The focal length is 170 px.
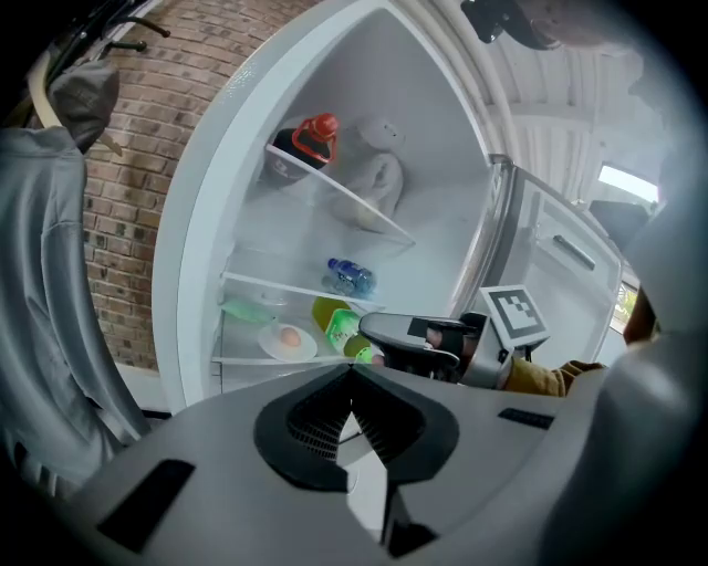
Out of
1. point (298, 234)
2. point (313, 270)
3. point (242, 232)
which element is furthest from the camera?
point (313, 270)

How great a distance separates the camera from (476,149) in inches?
9.94

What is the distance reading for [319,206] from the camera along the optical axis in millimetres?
536

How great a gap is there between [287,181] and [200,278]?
0.42 metres

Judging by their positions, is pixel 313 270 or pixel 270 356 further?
pixel 313 270

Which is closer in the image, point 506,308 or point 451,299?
point 506,308

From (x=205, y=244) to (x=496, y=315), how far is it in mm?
234

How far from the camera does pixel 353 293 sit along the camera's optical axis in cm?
51.5

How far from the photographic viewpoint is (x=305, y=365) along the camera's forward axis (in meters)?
0.38

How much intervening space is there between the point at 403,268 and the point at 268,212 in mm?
439

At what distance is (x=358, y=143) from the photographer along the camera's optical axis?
14.96 inches

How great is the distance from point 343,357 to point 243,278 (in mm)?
320

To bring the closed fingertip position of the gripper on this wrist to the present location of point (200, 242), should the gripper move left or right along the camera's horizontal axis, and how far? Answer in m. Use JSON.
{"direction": "left", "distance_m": 0.109}

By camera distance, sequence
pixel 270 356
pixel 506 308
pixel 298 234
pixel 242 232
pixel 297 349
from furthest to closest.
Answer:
pixel 298 234 → pixel 242 232 → pixel 297 349 → pixel 270 356 → pixel 506 308

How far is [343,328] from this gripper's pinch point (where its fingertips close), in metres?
0.34

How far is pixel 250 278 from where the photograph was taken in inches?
9.72

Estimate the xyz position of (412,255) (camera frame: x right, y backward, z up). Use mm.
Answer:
(169, -450, 76)

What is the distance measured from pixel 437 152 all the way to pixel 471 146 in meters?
0.09

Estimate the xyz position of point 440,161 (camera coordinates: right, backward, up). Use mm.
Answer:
(227, -341, 310)

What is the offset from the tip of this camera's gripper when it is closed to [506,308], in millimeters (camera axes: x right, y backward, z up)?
(134, -11, 29)

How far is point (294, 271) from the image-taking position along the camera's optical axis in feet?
1.88

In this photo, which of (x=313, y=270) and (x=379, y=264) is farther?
(x=313, y=270)

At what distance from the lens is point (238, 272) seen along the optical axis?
468 millimetres

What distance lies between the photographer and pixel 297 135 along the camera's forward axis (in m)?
0.17

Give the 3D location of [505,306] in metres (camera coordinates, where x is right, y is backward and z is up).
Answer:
(0.142, -0.122, -0.022)

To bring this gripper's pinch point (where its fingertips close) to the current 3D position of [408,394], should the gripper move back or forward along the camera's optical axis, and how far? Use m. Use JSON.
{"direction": "back", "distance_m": 0.044}

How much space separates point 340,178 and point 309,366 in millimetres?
572
